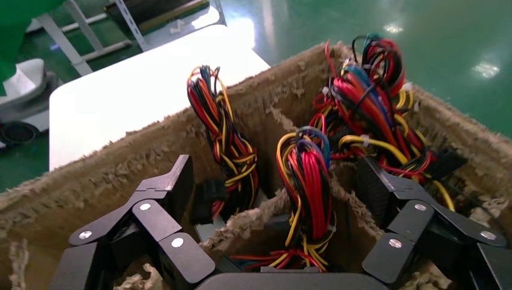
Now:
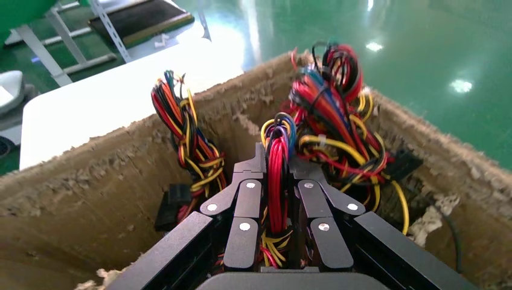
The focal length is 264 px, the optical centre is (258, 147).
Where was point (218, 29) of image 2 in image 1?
[233, 14]
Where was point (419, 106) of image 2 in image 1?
[442, 93]
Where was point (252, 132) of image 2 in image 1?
[287, 127]
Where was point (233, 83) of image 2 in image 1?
[265, 76]
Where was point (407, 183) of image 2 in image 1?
[447, 182]
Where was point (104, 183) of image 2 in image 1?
[140, 176]
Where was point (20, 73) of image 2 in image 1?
[41, 61]
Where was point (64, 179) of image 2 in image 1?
[104, 173]
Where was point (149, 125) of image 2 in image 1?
[183, 120]
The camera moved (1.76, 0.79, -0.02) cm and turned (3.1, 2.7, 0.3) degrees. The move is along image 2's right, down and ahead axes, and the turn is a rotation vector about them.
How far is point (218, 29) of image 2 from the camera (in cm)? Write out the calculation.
In image 1: (233, 14)
Lens distortion: small
With the camera's turn undone = (233, 14) rotated by (-3.1, -2.7, -0.3) degrees = (221, 31)
Disparity in x = 221 - 218 = 3 px, too small to triangulate
Depth by eye ≈ 236.9 cm
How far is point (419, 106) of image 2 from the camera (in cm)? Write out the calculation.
In image 1: (442, 93)
Lens distortion: small
With the camera's turn undone = (442, 93) rotated by (-3.1, -2.7, -0.3) degrees = (422, 108)
Disparity in x = 422 - 419 = 3 px, too small to triangulate
Depth by eye ≈ 142.4 cm
